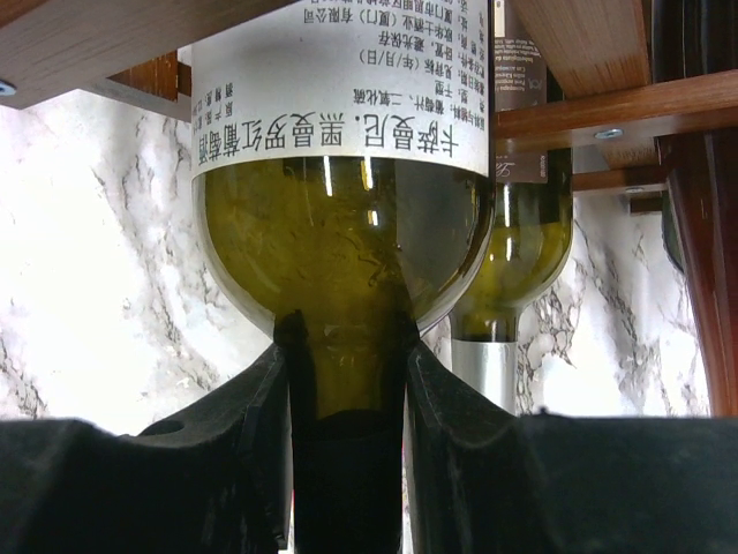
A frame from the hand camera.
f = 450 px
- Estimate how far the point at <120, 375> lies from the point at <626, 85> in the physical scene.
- 10.2 in
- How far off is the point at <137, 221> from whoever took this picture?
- 9.6 in
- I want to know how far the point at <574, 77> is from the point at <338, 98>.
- 2.6 in
